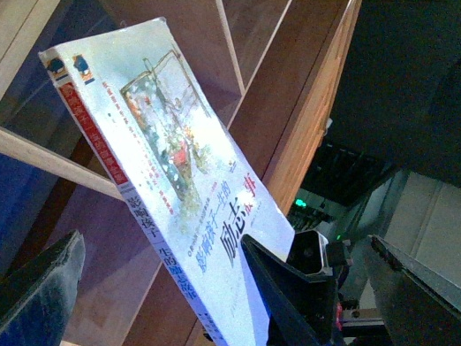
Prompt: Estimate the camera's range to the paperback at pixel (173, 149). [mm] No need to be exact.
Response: Approx. 232 mm

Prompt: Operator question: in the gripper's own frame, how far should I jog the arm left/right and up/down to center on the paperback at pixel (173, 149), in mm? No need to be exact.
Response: 20 mm to the left and 34 mm down

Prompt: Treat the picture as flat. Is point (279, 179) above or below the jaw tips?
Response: Above

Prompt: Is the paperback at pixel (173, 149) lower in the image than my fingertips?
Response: No

